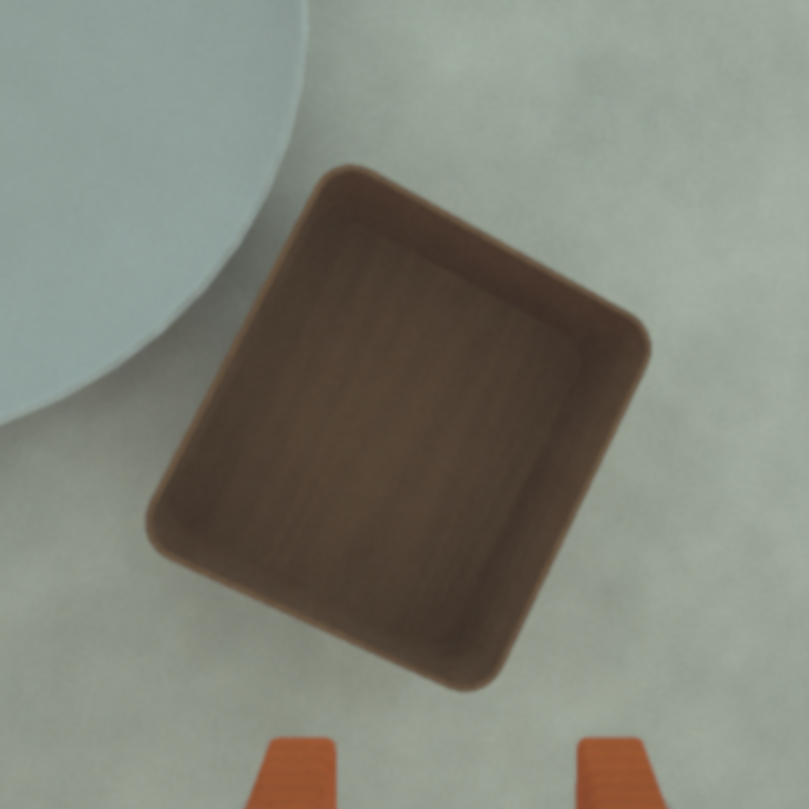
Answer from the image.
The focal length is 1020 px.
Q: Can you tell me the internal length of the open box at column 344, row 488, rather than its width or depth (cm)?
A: 9.6 centimetres
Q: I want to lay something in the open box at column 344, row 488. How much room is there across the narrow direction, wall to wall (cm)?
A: 8.7 centimetres
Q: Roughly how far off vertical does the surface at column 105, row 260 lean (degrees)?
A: 65°
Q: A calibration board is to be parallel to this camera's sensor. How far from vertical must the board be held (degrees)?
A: 82°
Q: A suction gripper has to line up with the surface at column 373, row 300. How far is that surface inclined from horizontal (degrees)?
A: 0°
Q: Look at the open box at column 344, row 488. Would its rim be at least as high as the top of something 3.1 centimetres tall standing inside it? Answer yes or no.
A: yes
